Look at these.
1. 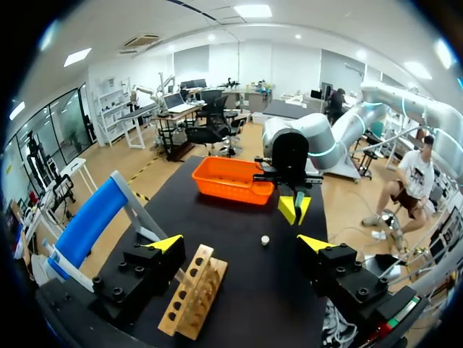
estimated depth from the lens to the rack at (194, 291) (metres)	0.26
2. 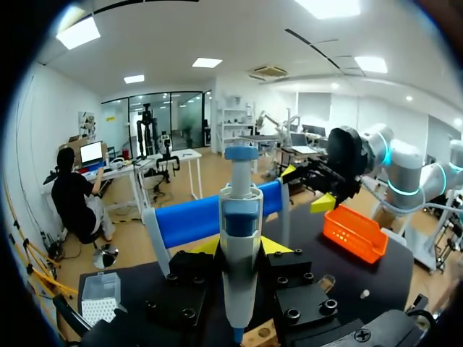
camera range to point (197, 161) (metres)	1.77
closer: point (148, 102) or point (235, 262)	point (235, 262)
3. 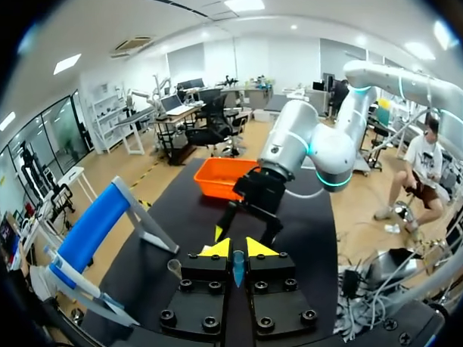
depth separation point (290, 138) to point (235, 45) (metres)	3.54
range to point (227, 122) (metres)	1.98
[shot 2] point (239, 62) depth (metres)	2.86
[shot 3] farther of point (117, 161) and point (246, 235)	point (117, 161)
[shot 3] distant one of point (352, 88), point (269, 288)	point (352, 88)
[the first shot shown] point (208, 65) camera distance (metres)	4.23
